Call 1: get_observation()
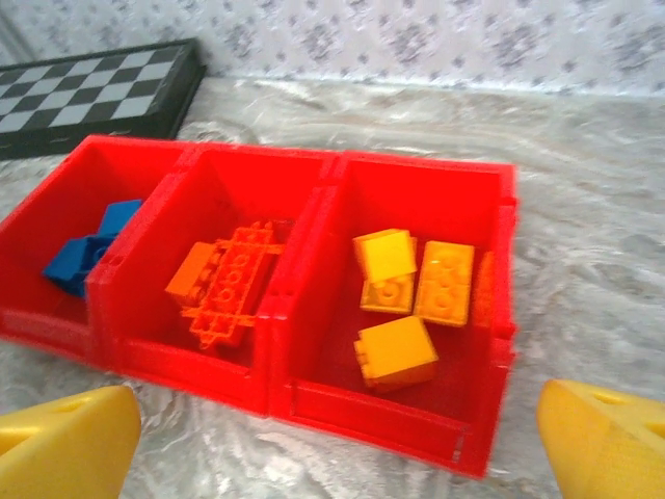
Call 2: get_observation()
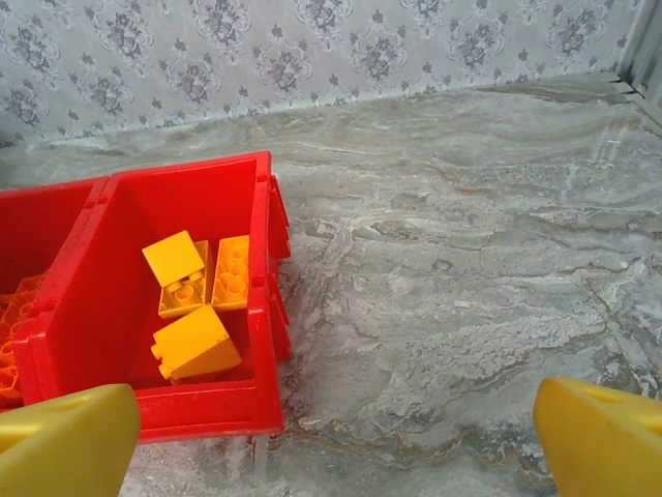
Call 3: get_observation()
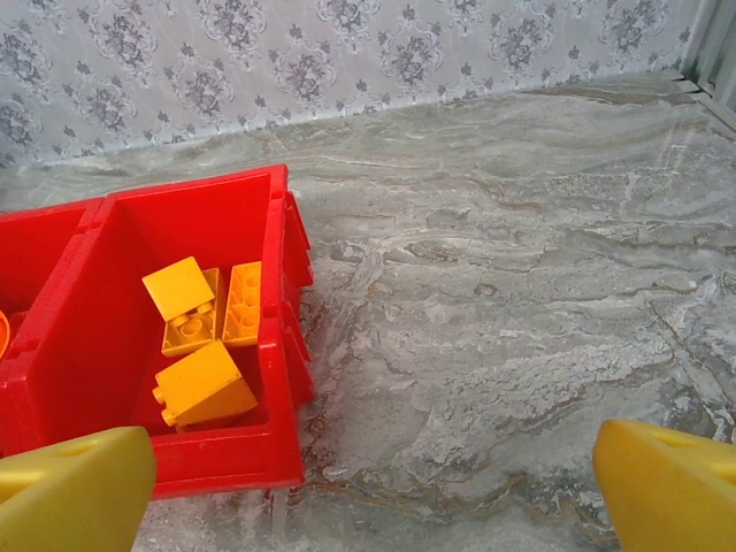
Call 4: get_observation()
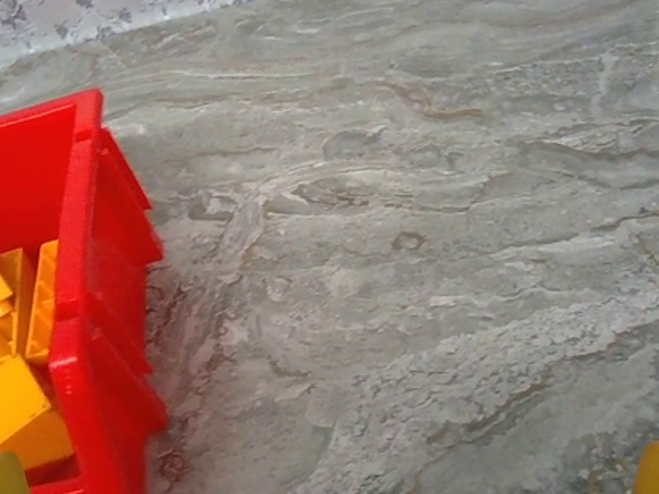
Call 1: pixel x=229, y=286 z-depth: 0.309 meters
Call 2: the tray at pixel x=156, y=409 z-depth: 0.206 meters
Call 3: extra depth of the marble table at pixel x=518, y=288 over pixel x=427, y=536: 0.090 meters
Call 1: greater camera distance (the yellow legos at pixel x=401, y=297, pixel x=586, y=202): Pixel x=586, y=202
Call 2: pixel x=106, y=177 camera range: 0.295 meters
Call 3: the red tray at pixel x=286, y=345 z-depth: 0.205 meters
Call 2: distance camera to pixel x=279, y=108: 0.527 meters
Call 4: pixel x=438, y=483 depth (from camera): 0.211 meters
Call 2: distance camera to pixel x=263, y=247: 0.225 meters
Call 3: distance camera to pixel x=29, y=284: 0.323 meters
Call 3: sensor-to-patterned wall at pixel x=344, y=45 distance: 0.466 meters
